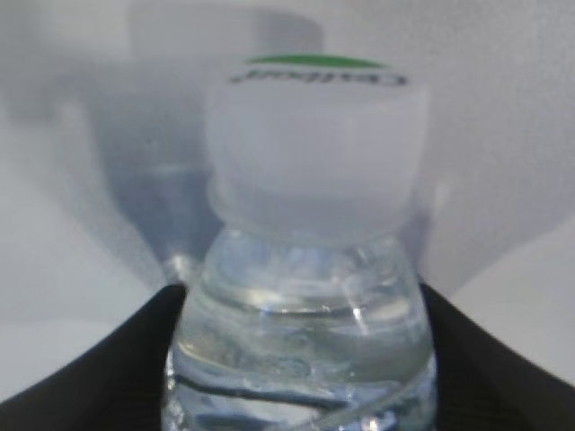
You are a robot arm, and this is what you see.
Checking: how far is the spot at (13, 337) from my camera right now? Answer in a sentence.
From where the picture was taken, the spot at (13, 337) is about 13.6 cm away.

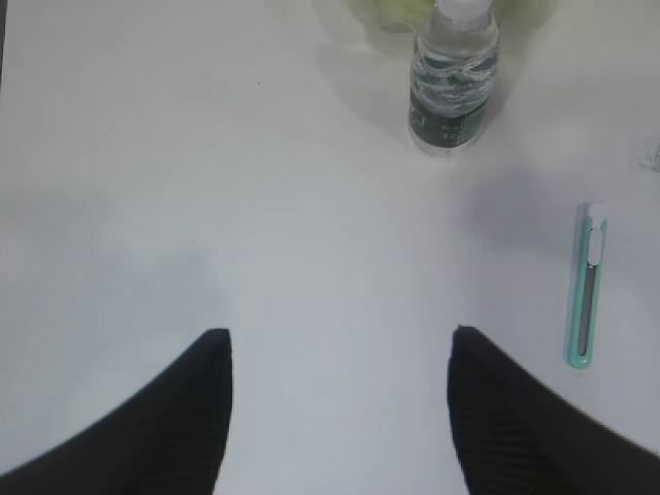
Checking: how far is the spot at (419, 187) from my camera right now? Answer in a sentence.
From where the picture was taken, the spot at (419, 187) is about 43.6 cm away.

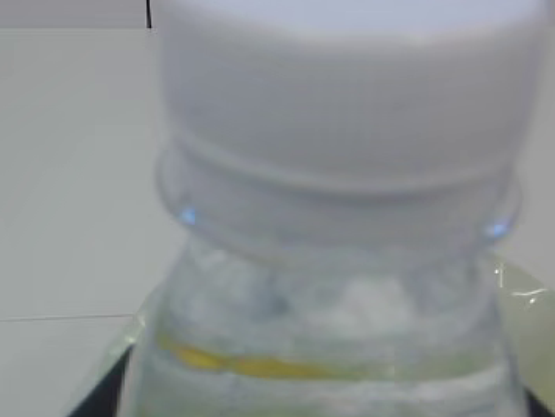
Checking: how far is the spot at (554, 122) from my camera right now? Answer in a sentence.
From where the picture was taken, the spot at (554, 122) is about 71.6 cm away.

